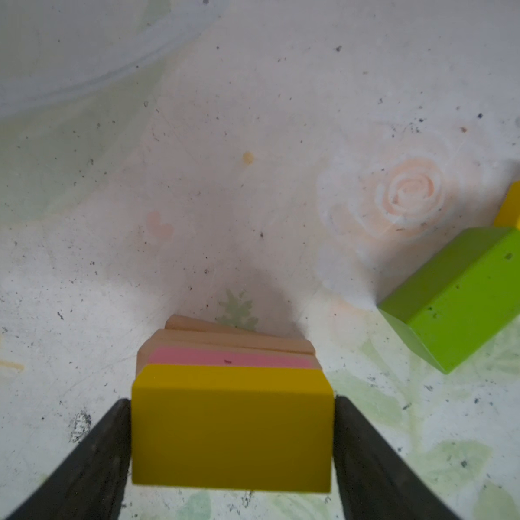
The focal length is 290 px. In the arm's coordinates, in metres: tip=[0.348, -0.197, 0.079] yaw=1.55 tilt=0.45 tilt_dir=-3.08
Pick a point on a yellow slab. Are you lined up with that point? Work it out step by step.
Yellow slab: at (231, 423)
Spot straight below the gripper: (230, 419)
Offset right in the image ≈ 0.000 m
Offset up in the image ≈ 0.003 m
Image right, in the arm's axes = (cos(yaw), sin(yaw)) = (cos(1.55), sin(1.55)) = (0.021, 1.000)
Image up, in the arm's axes = (-sin(yaw), cos(yaw)) = (-1.000, 0.021)
Move = offset right · image right + offset up · image up = 0.000 · (0.021, 1.000) + 0.003 · (-1.000, 0.021) = (-0.003, 0.000) m
New position = tip + move = (0.348, -0.197) + (-0.003, 0.000) = (0.345, -0.197) m
Distance to move = √((-0.003)² + 0.000²) = 0.003 m
Lined up (within 0.02 m)? 0.003 < 0.02, so yes
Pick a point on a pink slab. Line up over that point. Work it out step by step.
Pink slab: at (229, 359)
Spot straight below the gripper: (230, 419)
Offset right in the image ≈ -0.001 m
Offset up in the image ≈ 0.015 m
Image right, in the arm's axes = (cos(yaw), sin(yaw)) = (cos(1.55), sin(1.55)) = (0.021, 1.000)
Image up, in the arm's axes = (-sin(yaw), cos(yaw)) = (-1.000, 0.021)
Move = offset right · image right + offset up · image up = -0.001 · (0.021, 1.000) + 0.015 · (-1.000, 0.021) = (-0.015, -0.001) m
New position = tip + move = (0.348, -0.197) + (-0.015, -0.001) = (0.333, -0.198) m
Distance to move = √((-0.015)² + (-0.001)²) = 0.015 m
Lined up before moving (within 0.02 m)? 0.015 < 0.02, so yes
